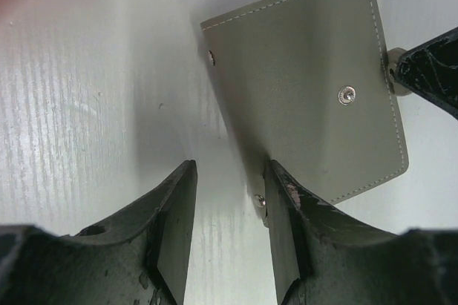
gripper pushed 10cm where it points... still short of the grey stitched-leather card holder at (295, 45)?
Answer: No
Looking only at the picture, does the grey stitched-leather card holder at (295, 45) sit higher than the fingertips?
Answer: Yes
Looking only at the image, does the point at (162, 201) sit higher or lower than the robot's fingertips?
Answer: Lower
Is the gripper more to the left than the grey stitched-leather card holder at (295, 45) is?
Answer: Yes
